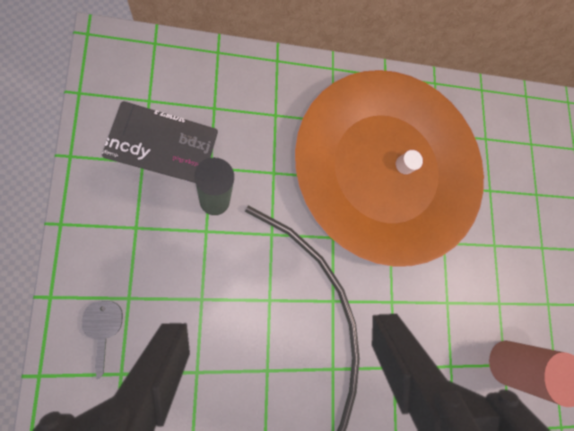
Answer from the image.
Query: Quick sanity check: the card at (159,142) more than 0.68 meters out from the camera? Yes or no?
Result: No
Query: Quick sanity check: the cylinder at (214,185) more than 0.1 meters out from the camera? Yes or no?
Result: Yes
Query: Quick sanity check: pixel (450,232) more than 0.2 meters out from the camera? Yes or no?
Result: Yes
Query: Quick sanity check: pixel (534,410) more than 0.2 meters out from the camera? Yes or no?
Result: Yes
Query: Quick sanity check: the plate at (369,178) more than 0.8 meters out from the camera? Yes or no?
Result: No
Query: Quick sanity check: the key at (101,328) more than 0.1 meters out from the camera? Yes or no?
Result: Yes
